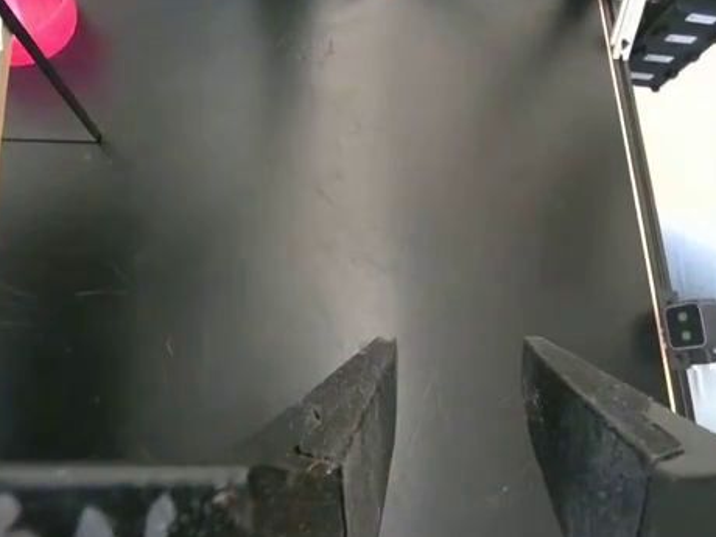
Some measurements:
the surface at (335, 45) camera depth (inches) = 20
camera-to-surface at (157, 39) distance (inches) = 19
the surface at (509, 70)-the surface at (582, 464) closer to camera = surface at (582, 464)
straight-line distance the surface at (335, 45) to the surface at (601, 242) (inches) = 13
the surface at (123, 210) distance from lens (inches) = 17
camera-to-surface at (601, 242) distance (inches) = 19
